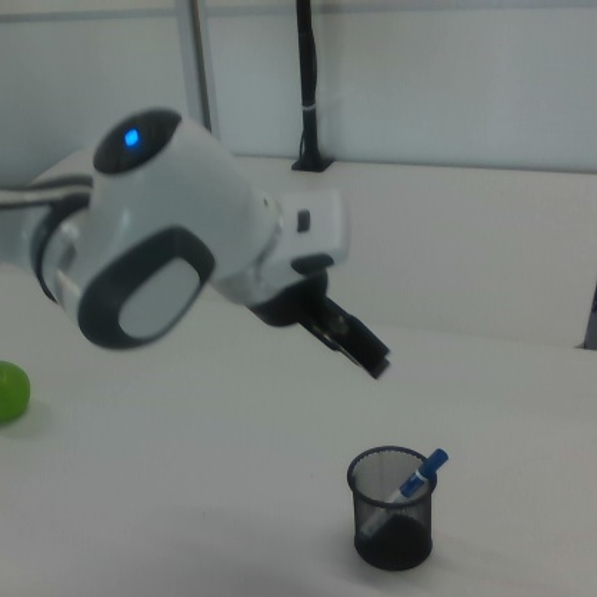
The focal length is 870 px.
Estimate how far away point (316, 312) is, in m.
0.745
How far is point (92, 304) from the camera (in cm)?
62.0
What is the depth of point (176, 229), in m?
0.620
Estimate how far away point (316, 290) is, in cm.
73.5
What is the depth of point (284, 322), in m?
0.745
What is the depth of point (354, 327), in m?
0.734
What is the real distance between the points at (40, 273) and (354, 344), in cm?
27.2
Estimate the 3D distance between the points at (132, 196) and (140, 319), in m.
0.090
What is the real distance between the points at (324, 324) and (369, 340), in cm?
4.0
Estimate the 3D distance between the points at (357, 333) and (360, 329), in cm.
0.4
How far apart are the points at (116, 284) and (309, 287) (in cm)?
19.1
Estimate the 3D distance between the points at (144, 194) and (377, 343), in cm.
26.8
